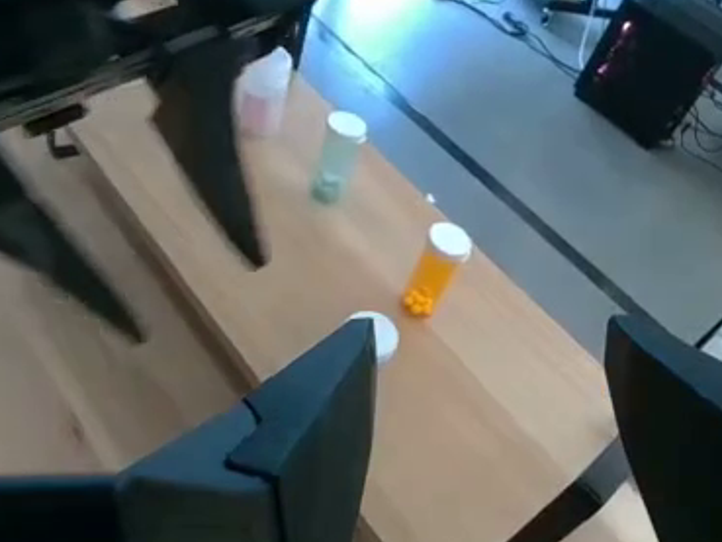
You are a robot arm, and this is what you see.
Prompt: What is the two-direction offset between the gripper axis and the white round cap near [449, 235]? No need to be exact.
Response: Shift 0.01 m to the left and 0.08 m down.

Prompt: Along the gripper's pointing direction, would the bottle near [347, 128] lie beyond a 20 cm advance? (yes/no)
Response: Yes

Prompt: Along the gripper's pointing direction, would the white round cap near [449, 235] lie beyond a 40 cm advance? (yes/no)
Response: No

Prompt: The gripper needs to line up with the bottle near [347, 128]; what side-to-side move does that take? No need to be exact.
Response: Roughly 0.07 m to the left.

